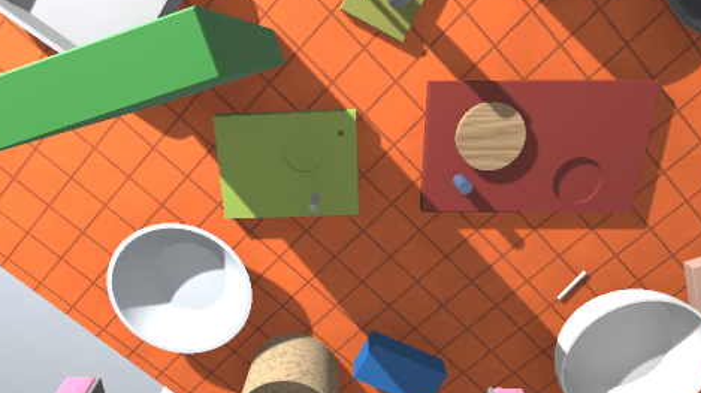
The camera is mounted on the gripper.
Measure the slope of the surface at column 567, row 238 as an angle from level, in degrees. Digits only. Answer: 0
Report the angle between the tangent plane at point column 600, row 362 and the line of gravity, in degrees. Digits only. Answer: 90
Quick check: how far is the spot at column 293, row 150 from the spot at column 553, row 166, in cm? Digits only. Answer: 20
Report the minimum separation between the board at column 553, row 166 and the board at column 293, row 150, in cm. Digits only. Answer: 5
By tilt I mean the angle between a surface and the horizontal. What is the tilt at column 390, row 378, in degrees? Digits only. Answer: 0
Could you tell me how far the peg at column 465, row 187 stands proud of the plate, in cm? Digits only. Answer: 2
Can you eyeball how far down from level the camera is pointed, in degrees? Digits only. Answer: 74
